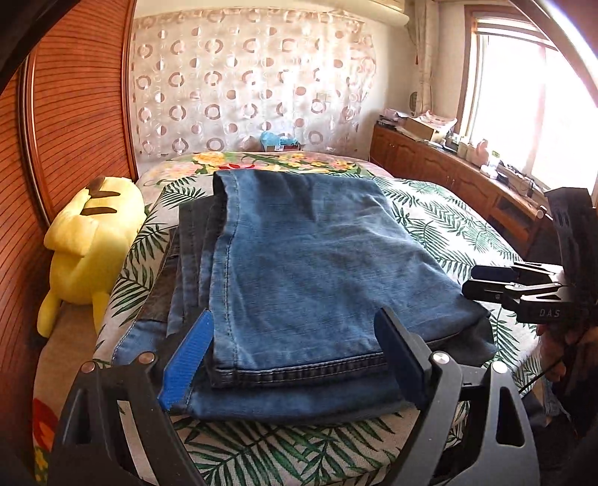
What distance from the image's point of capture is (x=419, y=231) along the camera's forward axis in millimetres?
325

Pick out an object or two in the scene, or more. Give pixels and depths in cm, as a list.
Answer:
- folded pants (321,269): 20.2 cm

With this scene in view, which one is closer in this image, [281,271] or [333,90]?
[281,271]

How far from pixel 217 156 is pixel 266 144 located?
0.74 metres

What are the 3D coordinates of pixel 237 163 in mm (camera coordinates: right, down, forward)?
(-307, -474, 1175)

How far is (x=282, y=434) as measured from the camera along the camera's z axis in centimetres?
11.7

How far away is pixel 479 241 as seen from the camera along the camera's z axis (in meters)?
0.33

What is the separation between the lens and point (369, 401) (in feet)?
0.40

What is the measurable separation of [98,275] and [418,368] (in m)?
0.53

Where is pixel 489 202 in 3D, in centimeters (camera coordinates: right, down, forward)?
(123.9, -30.2, 104.4)

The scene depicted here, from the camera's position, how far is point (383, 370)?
13.8cm

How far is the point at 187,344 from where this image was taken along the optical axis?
0.08 metres

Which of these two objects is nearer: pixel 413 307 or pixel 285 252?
pixel 413 307

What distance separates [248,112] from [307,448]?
7.127 feet

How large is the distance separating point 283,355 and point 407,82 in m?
2.73

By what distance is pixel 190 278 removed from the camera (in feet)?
0.61

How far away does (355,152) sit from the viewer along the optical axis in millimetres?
2159

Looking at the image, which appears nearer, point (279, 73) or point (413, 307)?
point (413, 307)
